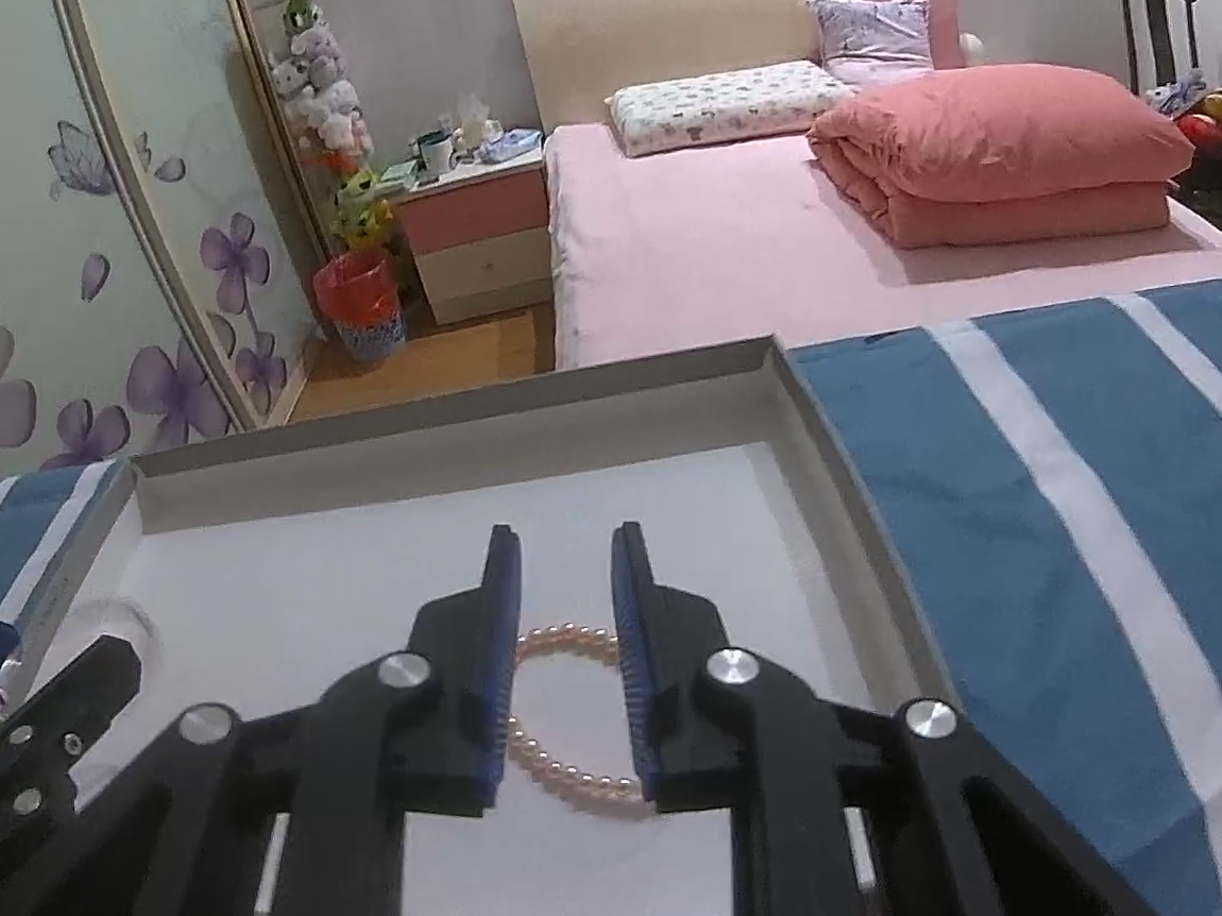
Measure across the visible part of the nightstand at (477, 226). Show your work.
Actual span: about 46.1 cm
Opposite edges: (463, 164), (496, 312)
Apparent span = sqrt((496 - 463)^2 + (312 - 164)^2) = 152 px
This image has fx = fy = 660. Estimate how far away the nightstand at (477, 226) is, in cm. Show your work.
Distance = focal length * actual span / apparent span = 660 * 46.1 / 152 = 200.2 cm
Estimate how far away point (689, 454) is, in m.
0.257
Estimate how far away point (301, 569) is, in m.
0.247
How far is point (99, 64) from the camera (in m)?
1.043
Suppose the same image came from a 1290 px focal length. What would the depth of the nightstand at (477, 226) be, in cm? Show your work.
Distance = focal length * actual span / apparent span = 1290 * 46.1 / 152 = 391.2 cm
